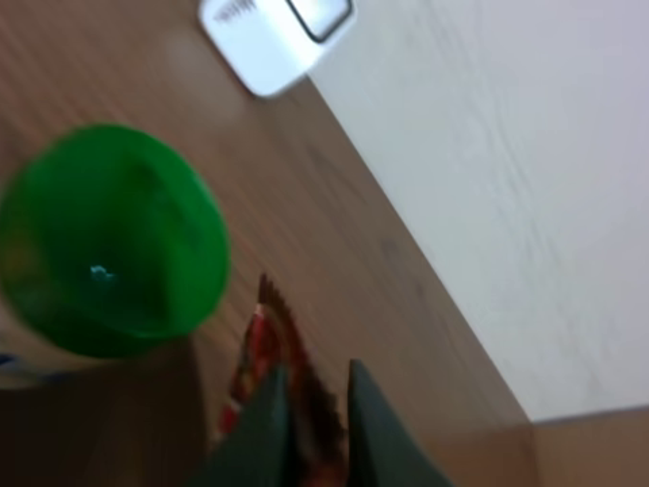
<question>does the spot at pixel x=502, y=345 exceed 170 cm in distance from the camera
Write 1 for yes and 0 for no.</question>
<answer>0</answer>
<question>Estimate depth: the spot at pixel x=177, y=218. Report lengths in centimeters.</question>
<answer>14.2 cm or so.</answer>
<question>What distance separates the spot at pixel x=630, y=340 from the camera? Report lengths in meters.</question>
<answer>0.658 m, roughly.</answer>
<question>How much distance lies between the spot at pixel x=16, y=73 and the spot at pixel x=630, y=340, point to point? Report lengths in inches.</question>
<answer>They're about 31.0 in apart.</answer>
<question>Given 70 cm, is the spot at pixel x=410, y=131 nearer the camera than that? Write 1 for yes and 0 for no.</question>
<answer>1</answer>
